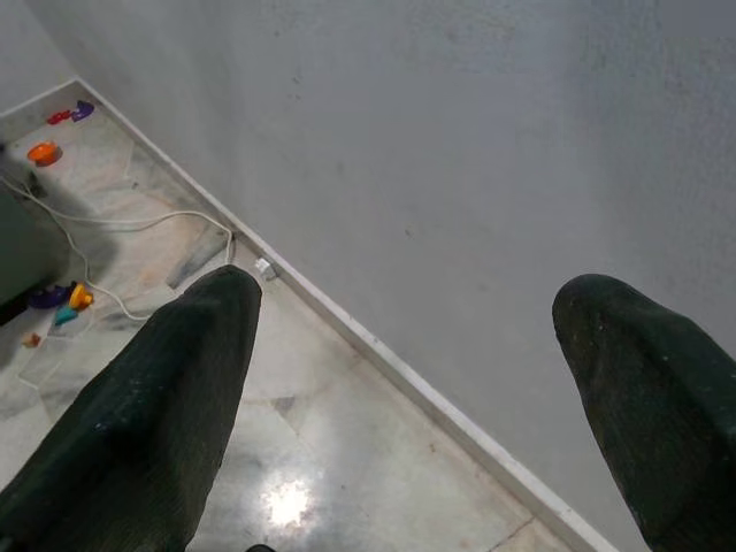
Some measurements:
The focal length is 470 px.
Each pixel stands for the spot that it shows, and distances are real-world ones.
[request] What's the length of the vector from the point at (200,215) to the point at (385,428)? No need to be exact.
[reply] 67 centimetres.
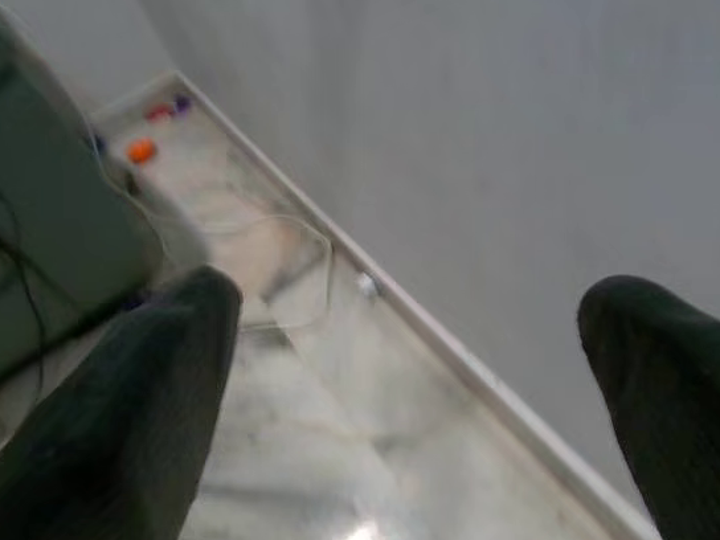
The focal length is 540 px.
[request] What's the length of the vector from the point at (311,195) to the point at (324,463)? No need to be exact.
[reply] 49 centimetres.
